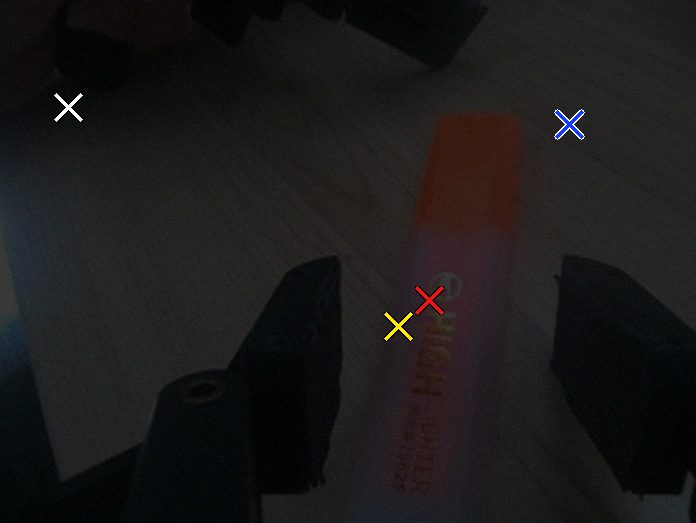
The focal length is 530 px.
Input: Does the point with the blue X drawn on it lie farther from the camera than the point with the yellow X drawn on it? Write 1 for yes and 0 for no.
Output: 1
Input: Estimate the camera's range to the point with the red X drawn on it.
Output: 11.0 centimeters
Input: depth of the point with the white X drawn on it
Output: 21.8 centimeters
